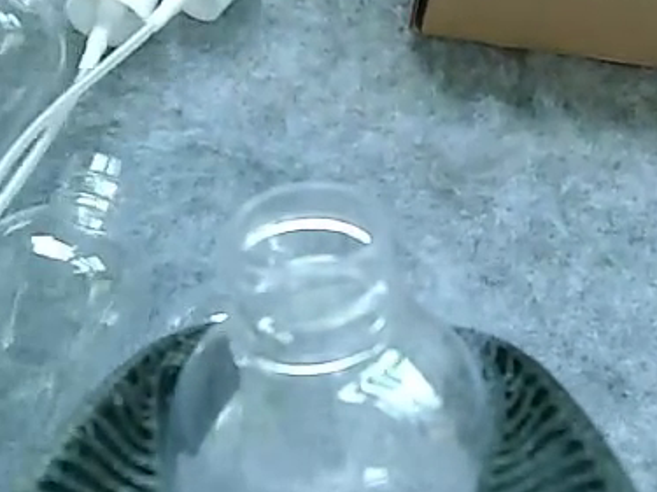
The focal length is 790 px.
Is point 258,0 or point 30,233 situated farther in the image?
point 258,0

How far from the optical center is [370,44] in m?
0.235

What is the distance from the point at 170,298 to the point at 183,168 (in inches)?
1.45

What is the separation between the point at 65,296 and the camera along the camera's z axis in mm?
205

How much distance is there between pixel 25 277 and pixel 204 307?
4.6 cm

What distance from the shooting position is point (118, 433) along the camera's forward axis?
10.2cm

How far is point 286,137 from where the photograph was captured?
22.3 centimetres

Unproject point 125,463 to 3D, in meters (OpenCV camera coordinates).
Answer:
(-0.024, 0.026, 0.099)

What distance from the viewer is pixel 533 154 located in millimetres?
224

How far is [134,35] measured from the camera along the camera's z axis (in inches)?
8.64

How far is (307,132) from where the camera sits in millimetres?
224

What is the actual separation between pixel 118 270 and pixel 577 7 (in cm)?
14.2

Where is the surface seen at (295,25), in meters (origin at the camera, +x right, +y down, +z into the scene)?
(-0.010, -0.067, 0.236)

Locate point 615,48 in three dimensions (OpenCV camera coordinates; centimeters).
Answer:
(8.5, -5.8, 22.7)

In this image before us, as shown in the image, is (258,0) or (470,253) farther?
(258,0)

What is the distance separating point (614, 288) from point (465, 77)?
74 mm

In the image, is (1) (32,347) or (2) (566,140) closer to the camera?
(1) (32,347)

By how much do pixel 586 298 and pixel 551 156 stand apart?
0.139 feet

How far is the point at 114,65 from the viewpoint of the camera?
0.727 ft

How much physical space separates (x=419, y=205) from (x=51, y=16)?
121 mm

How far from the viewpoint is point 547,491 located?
92 millimetres
